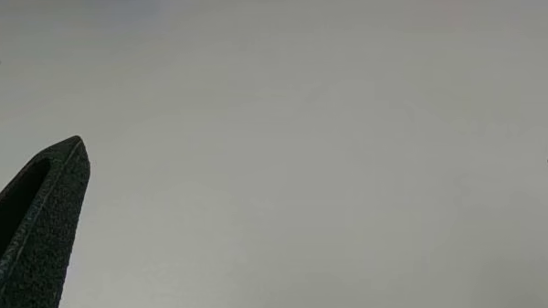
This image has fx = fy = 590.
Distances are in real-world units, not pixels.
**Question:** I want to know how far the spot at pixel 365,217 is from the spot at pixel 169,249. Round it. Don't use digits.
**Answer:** ten centimetres

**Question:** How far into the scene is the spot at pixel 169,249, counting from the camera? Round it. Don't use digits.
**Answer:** twenty-eight centimetres

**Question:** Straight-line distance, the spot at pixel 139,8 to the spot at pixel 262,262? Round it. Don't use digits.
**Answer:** twenty-nine centimetres

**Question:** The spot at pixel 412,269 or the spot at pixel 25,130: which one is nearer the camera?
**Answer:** the spot at pixel 412,269

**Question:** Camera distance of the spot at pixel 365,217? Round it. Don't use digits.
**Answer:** twenty-eight centimetres

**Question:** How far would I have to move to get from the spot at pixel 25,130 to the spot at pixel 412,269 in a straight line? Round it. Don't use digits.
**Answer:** twenty-five centimetres

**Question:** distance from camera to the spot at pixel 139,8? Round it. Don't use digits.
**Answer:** forty-nine centimetres

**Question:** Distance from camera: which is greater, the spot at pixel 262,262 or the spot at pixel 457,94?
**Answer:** the spot at pixel 457,94

